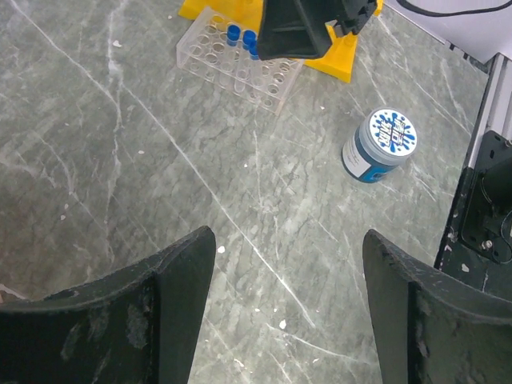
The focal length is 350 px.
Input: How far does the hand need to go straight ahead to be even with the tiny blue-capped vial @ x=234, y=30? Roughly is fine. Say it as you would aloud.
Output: Ten inches.
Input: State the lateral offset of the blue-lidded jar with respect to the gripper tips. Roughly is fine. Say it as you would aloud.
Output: Right: three inches.
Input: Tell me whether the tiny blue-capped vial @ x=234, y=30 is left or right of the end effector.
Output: Left.
